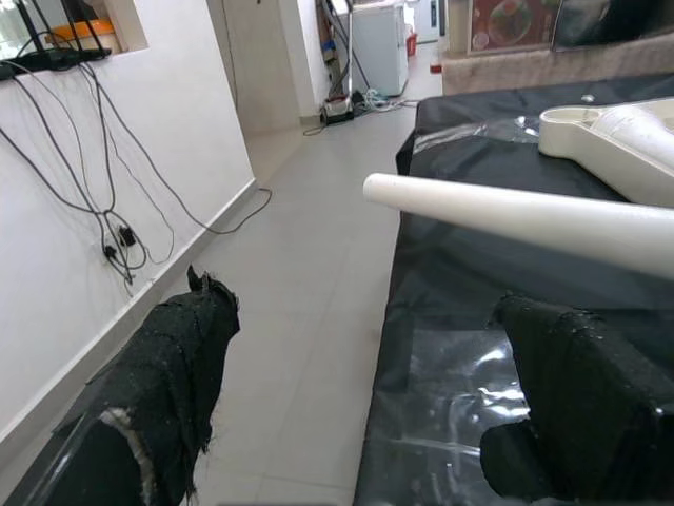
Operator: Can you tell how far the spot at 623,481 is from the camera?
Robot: 0.064m
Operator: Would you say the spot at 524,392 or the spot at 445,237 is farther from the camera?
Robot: The spot at 445,237
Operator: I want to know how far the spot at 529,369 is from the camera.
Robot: 0.091m
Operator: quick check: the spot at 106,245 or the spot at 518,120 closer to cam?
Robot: The spot at 518,120
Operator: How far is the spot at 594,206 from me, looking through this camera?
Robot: 0.204m
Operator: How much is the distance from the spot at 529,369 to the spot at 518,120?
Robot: 0.511m
